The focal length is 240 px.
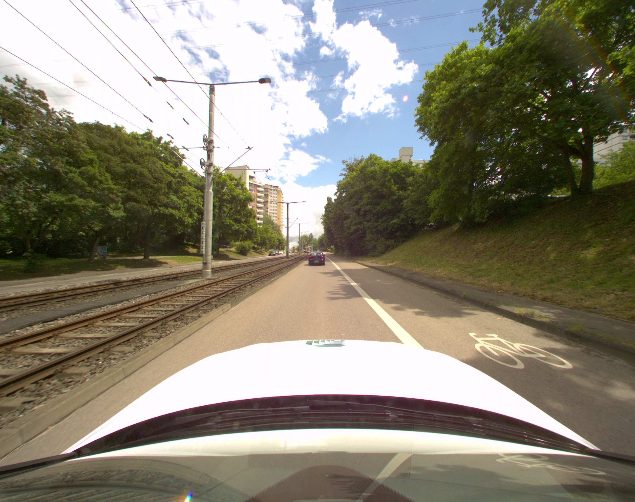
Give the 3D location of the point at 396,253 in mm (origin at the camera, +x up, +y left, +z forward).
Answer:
(-263, -8632, 26039)

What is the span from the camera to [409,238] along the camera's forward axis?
99.2 ft

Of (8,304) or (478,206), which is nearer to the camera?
(8,304)

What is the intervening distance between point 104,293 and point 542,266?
15481mm

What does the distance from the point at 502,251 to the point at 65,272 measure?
25.7m

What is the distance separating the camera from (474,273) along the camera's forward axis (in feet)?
33.0

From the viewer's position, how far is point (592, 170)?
36.1ft

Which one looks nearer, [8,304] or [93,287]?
[8,304]

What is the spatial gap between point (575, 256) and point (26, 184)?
24.3 m

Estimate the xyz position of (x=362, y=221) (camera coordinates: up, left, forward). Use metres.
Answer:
(4.43, -6.93, 36.32)

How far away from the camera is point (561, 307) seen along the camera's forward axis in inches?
210

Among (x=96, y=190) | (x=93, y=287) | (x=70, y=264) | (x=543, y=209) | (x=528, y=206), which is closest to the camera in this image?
(x=93, y=287)

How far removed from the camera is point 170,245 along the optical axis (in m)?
42.3

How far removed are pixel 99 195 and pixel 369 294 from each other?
18.0m

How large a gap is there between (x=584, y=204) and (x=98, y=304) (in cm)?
1897

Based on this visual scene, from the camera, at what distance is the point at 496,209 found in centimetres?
1630

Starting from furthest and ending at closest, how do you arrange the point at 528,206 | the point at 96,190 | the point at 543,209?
the point at 96,190, the point at 528,206, the point at 543,209

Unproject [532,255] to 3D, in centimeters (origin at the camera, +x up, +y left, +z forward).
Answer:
(-19, -859, 941)

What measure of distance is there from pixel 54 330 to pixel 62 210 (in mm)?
13230

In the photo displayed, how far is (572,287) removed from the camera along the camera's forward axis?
20.1 feet

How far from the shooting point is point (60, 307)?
6.68 meters

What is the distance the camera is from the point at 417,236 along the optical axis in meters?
29.0
